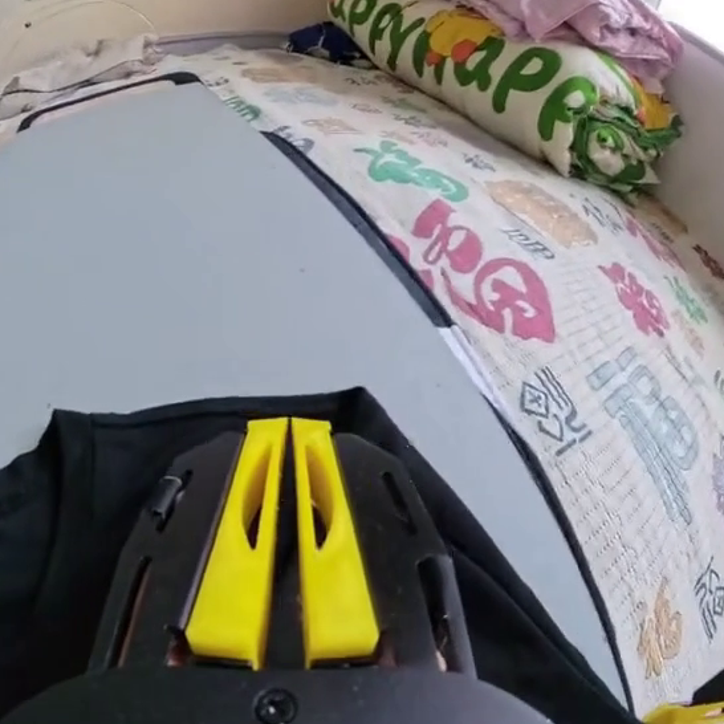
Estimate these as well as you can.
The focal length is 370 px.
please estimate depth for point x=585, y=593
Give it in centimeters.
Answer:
Approx. 17.8 cm.
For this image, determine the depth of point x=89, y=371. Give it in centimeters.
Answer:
Approx. 18.8 cm.
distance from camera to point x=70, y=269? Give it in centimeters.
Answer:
Approx. 23.7 cm.
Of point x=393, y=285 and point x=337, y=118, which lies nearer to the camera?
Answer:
Point x=393, y=285.
